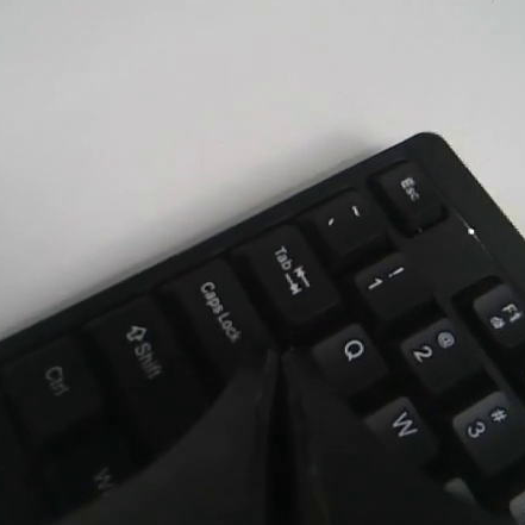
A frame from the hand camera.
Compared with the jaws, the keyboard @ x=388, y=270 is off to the right.
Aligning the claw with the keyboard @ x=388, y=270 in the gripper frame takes 2.7 centimetres right and 2.2 centimetres up.
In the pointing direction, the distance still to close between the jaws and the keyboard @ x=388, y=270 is 3.0 centimetres.
